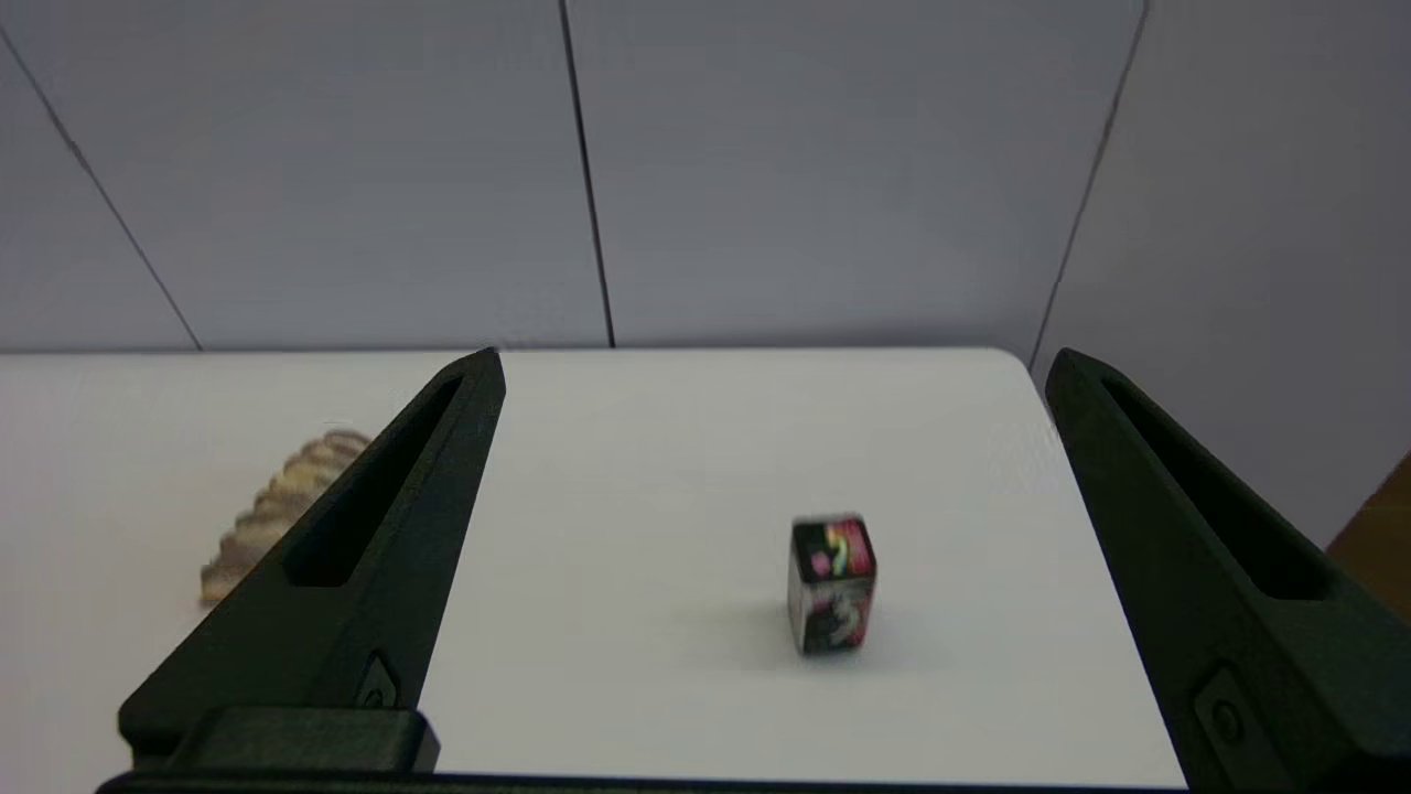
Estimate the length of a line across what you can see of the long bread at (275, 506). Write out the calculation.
Physical size: about 14.3 cm
Endpoints: (200, 587), (349, 429)
Size in the image = sqrt((349 - 200)^2 + (587 - 429)^2) = 217 px
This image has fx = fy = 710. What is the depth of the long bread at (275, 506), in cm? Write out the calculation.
Distance from the camera = focal length * physical size / size in the image = 710 * 14.3 / 217 = 46.8 cm
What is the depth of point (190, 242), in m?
0.601
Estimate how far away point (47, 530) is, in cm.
51.5
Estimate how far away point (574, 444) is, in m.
0.570
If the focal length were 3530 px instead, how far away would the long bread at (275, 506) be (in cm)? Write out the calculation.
Distance from the camera = focal length * physical size / size in the image = 3530 * 14.3 / 217 = 232.6 cm
